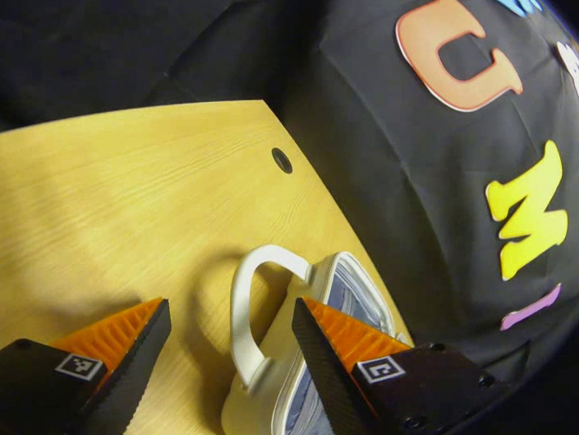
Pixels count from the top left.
The image puts the surface at (268, 141) at a depth of 414 millimeters.
Of the surface at (343, 249) and the surface at (215, 116), the lower depth value goes to the surface at (215, 116).
Measured from the camera, the farther of the surface at (165, 210) and the surface at (107, 18) is the surface at (107, 18).
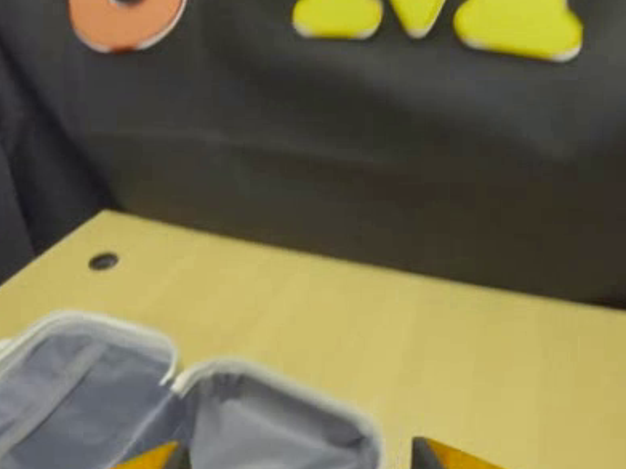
The image puts the table at (489, 365) at a depth of 567 millimeters.
Of the surface at (277, 117) and the surface at (308, 434), the lower depth value goes to the surface at (308, 434).
Measured from the camera, the farther of the surface at (477, 128) and the surface at (530, 424) is the surface at (477, 128).
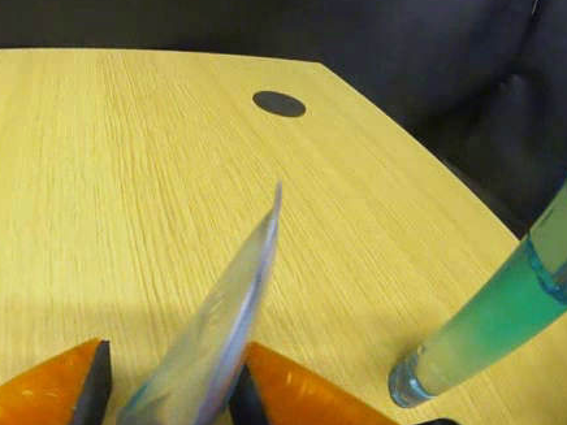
The image puts the wooden table at (22, 142) at a depth of 238 millimeters.
Of the surface at (377, 78) and the surface at (487, 361), the lower depth value goes to the surface at (487, 361).
Measured from the camera, the farther of the surface at (233, 391) and the surface at (411, 92) is the surface at (411, 92).
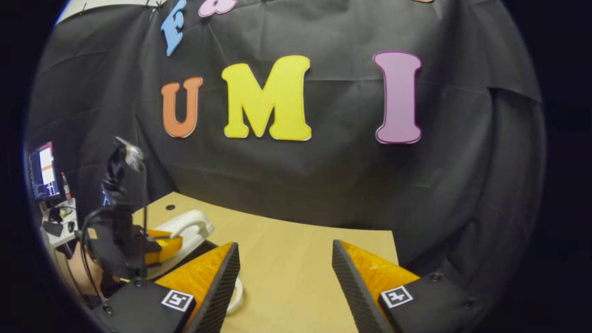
The image puts the surface at (214, 47) at a depth of 755 millimeters.
Of the surface at (290, 287) and the surface at (227, 29), the lower depth value goes to the surface at (290, 287).
Measured from the camera, the farther of the surface at (367, 205) and the surface at (274, 300) is the surface at (367, 205).
